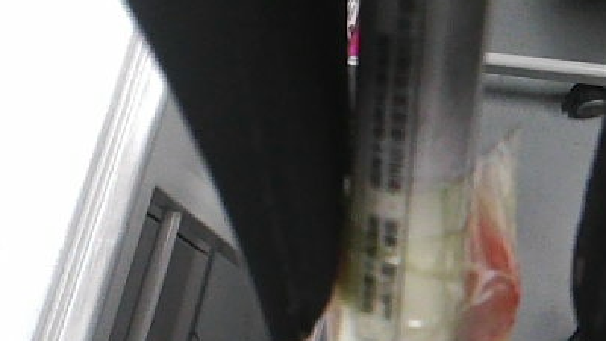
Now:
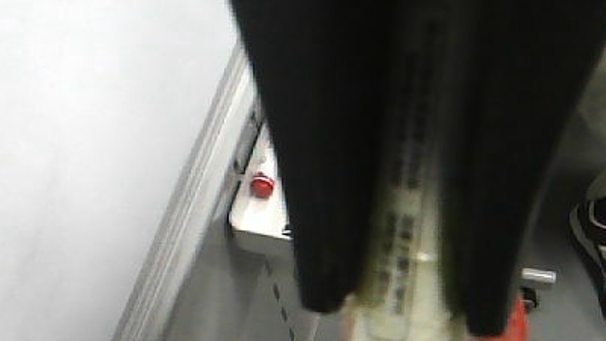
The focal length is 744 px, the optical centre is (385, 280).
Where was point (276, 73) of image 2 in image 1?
moved
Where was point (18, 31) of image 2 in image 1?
out of view
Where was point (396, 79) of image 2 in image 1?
moved
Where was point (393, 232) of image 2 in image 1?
moved
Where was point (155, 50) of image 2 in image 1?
out of view
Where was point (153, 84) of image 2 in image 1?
out of view
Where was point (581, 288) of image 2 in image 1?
out of view
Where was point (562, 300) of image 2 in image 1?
out of view
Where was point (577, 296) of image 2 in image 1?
out of view
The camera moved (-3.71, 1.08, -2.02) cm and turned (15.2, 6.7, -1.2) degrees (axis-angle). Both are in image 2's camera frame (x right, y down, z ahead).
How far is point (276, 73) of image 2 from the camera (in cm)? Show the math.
In image 1: it moved, so can't triangulate
Depth by eye ≈ 8.3 cm
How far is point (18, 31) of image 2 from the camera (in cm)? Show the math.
In image 1: out of view, so can't triangulate
Depth by eye ≈ 26.3 cm
